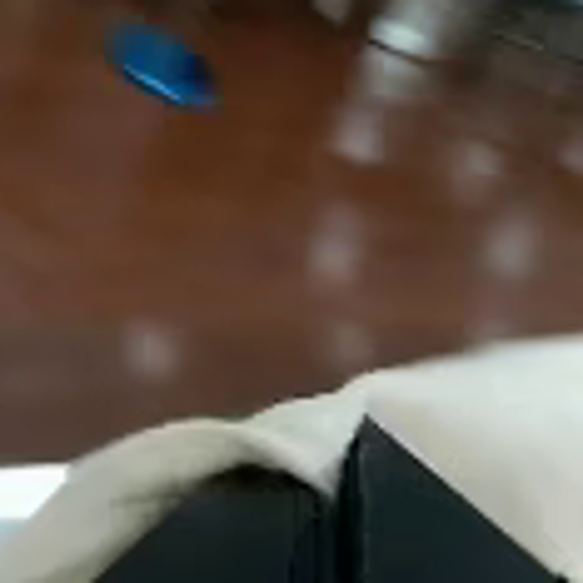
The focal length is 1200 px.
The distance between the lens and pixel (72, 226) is 177.1 cm.
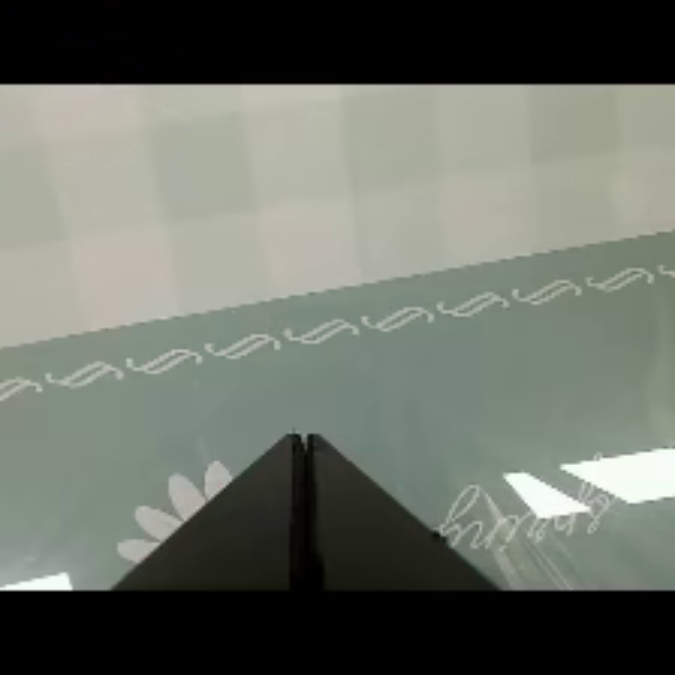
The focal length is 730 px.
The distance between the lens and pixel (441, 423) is 35.1 cm.
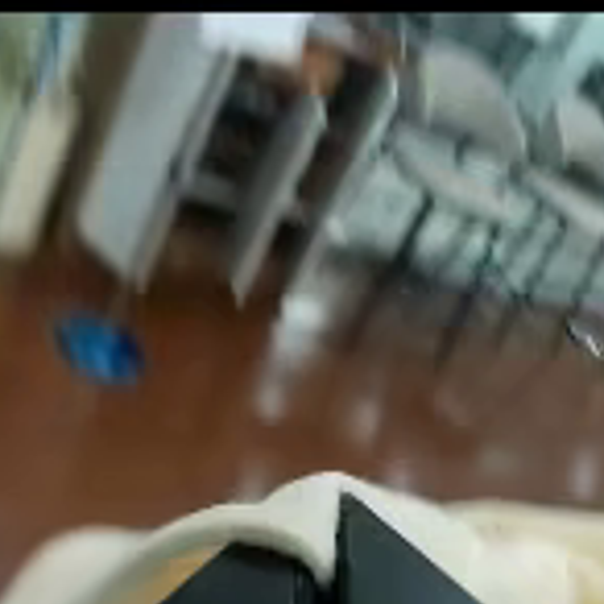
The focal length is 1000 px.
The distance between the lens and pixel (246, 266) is 289.0 cm.
